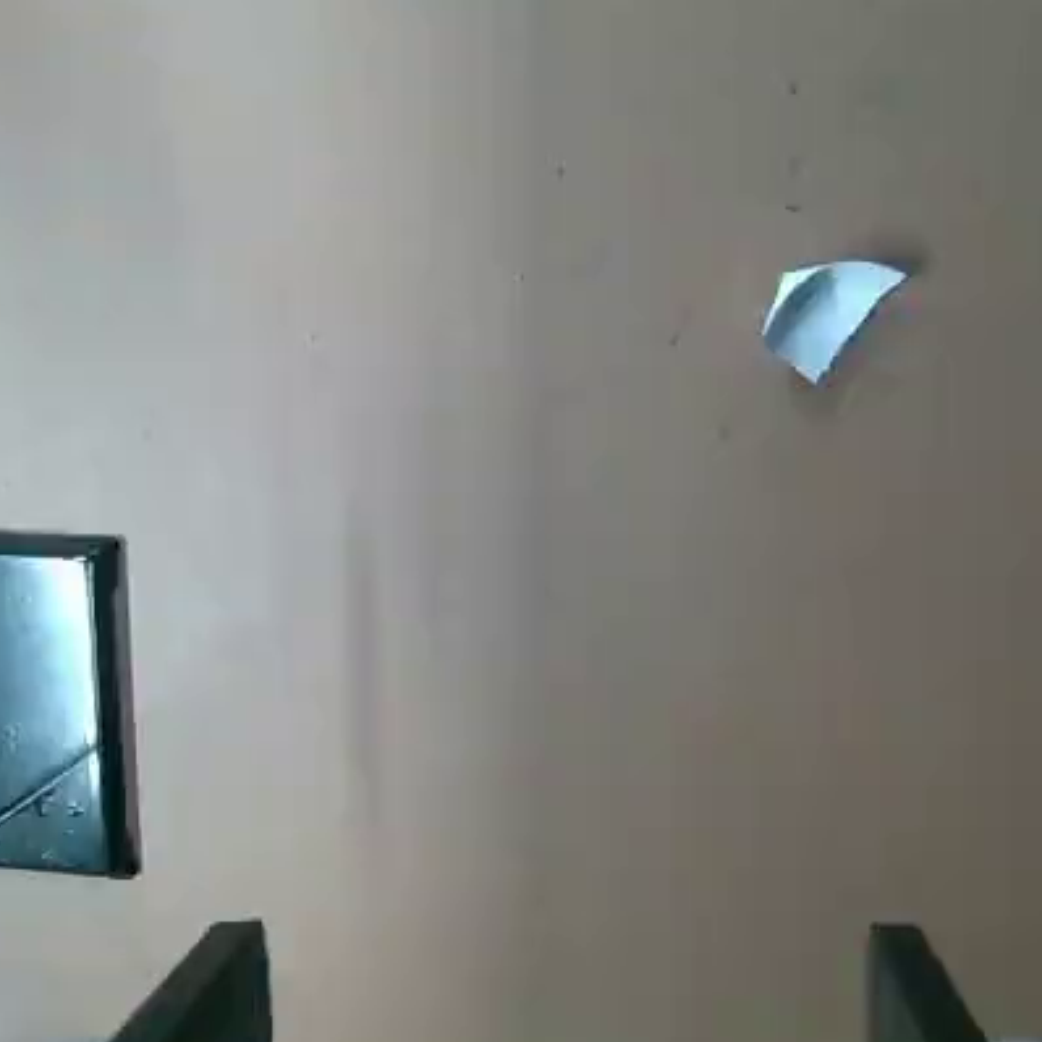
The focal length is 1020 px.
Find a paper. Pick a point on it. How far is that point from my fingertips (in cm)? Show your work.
Where the fingertips would meet: pixel (576, 935), depth ≈ 15.6 cm
Paper: pixel (823, 302), depth ≈ 51.9 cm
Forward = object depth - fingertip depth = 51.9 - 15.6 = 36.3 cm
Right of the fingertips ≈ 10.7 cm
Down from the fingertips ≈ -19.7 cm
Straight-line distance = √(forward² + right² + down²) = √(36.3² + 10.7² + (-19.7)²) = 42.7 cm
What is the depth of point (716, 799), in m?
0.586
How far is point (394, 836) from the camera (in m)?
0.600
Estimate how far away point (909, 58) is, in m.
0.495
